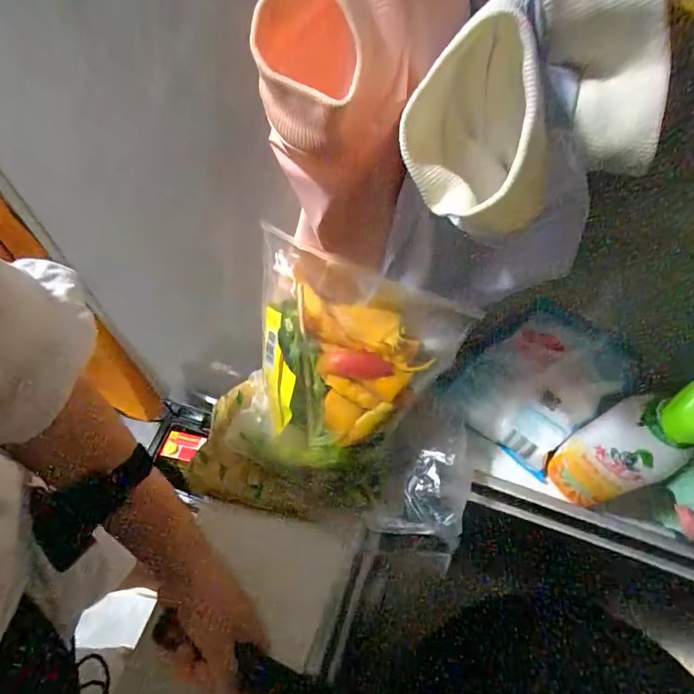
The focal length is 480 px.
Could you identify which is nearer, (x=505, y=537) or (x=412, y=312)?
(x=412, y=312)

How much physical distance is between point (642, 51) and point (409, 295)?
21.5cm

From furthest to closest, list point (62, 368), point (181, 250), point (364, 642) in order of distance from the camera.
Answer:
point (181, 250)
point (364, 642)
point (62, 368)

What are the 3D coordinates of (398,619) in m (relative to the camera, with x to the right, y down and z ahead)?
(0.050, 0.265, 0.463)

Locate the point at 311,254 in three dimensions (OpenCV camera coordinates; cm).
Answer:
(-3.0, -7.7, 39.8)

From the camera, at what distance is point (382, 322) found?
42.1 centimetres

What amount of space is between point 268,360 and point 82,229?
0.313m

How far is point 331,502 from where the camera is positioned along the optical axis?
46.9 centimetres

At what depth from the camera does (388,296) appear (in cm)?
40.5

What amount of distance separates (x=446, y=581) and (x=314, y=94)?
1.440 ft

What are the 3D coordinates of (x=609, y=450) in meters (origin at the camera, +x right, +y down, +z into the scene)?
(0.219, 0.087, 0.399)

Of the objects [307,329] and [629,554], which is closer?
[307,329]

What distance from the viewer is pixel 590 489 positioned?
458 mm

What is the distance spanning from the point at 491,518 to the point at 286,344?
0.280 meters

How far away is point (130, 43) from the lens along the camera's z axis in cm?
33.4

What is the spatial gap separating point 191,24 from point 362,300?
9.05 inches

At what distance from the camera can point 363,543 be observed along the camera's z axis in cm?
46.5

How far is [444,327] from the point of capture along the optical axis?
0.419 m

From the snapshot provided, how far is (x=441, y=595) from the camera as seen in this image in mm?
465

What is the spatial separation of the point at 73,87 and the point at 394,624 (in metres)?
0.567

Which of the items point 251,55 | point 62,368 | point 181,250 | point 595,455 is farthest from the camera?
point 181,250

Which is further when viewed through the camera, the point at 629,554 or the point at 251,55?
the point at 629,554

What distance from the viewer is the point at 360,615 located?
0.463m
